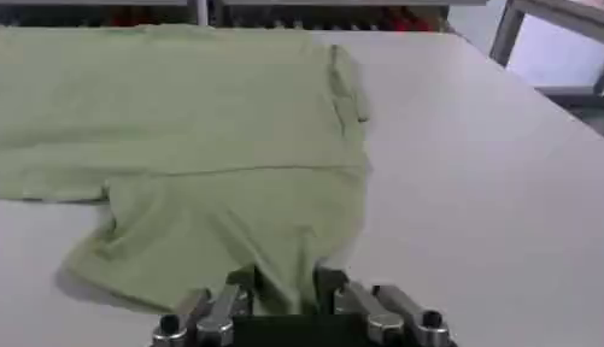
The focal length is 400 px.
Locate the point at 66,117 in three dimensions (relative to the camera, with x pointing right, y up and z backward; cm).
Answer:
(-23.2, 5.5, -38.1)

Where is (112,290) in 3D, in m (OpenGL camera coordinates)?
(-0.106, -0.065, -0.213)

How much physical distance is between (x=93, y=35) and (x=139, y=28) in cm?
7.3

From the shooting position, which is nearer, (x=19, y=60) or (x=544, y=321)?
(x=544, y=321)

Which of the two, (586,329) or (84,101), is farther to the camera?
(84,101)

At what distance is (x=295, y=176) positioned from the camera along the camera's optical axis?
31.9cm

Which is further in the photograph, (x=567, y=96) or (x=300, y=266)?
(x=567, y=96)

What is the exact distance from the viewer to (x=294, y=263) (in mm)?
241

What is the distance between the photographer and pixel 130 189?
28.4 centimetres

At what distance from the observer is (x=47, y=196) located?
0.919 feet

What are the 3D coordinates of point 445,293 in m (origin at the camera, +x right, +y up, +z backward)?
(0.082, -0.069, -0.231)

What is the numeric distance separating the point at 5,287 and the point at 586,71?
2.846m

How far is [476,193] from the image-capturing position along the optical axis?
317mm

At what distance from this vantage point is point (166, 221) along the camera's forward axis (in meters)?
0.262

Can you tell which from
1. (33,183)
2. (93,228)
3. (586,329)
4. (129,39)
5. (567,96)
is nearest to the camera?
(586,329)

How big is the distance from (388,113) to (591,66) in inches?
98.40

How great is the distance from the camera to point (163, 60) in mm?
536

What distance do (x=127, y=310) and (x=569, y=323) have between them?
24.0 cm

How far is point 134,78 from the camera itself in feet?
1.568

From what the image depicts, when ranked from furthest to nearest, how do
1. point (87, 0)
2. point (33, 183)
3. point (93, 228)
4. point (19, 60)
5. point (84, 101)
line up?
point (87, 0) > point (19, 60) > point (84, 101) > point (33, 183) > point (93, 228)

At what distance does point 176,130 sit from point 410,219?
8.96 inches

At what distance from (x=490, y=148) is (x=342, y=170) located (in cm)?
14.9

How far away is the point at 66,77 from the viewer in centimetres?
47.0
